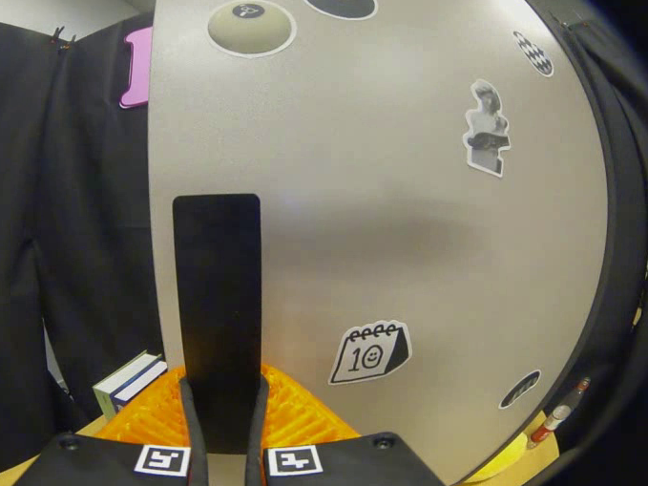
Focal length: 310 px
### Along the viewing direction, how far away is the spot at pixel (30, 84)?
0.505 meters.

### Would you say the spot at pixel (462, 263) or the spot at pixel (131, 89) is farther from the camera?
The spot at pixel (131, 89).

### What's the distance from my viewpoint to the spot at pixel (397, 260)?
0.158 meters.

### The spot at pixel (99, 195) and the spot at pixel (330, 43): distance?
0.784 meters.

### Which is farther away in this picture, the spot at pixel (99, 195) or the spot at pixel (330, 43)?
The spot at pixel (99, 195).

